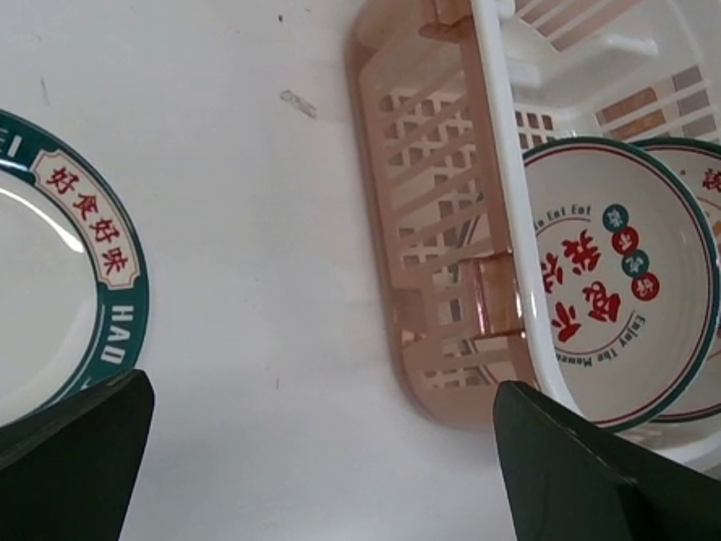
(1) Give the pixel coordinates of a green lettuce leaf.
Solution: Not in this picture
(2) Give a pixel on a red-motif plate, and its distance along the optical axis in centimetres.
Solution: 613,279, 42 cm
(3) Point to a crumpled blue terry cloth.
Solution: Crumpled blue terry cloth not visible
